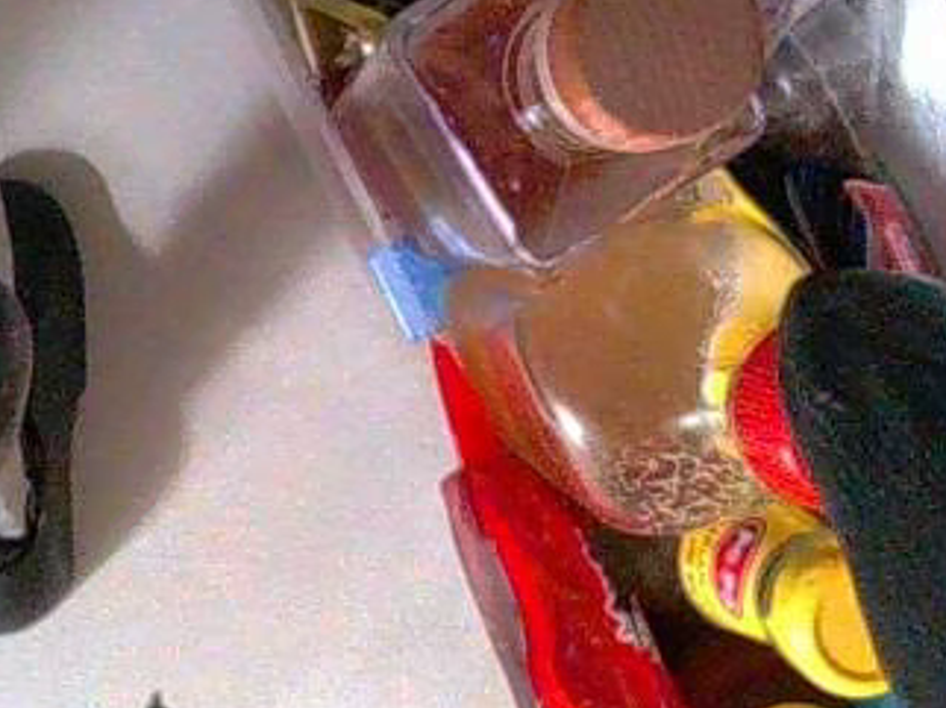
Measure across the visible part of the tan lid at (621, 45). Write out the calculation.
Real span ≈ 3.5 cm
Edge pixels: (544, 45), (762, 45)
Span in the image = 762 - 544 = 218 px
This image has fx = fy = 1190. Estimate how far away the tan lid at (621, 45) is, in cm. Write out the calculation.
Distance = focal length * real span / span in the image = 1190 * 3.5 / 218 = 19.1 cm
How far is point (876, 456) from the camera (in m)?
0.086
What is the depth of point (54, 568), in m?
0.579
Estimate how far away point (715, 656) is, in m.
0.335
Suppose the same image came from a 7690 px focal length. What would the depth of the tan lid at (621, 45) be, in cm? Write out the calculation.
Distance = focal length * real span / span in the image = 7690 * 3.5 / 218 = 123.5 cm
